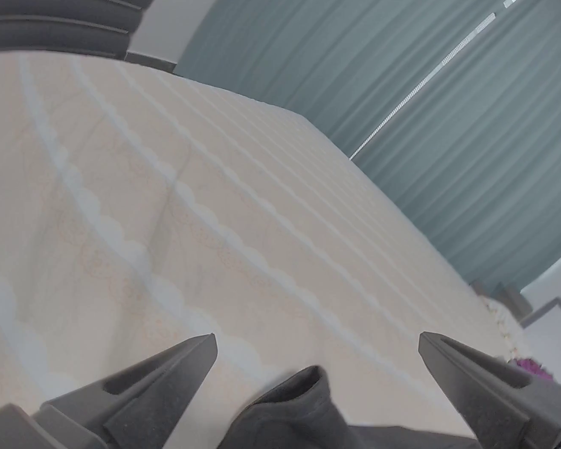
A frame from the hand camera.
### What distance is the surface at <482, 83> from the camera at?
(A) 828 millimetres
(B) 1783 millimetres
A

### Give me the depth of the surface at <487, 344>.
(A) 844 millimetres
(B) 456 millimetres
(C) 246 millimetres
B

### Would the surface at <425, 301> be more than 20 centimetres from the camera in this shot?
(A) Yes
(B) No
A

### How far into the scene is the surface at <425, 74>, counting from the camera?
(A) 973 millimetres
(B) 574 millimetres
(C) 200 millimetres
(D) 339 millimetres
A

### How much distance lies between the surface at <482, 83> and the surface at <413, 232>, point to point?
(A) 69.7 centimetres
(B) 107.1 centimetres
B

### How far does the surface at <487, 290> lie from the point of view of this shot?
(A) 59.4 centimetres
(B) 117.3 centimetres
B

